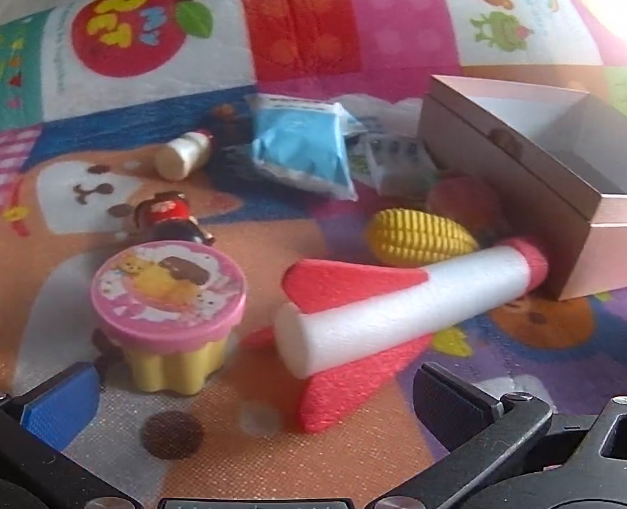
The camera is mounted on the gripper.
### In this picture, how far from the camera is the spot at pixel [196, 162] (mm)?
326 millimeters

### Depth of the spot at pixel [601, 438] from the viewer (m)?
0.077 meters

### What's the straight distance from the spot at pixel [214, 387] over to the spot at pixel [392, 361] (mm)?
72 millimeters

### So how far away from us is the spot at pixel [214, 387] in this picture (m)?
0.188 meters

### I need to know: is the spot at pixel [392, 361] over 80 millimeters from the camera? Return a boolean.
True

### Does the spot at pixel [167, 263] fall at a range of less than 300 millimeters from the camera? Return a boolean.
True

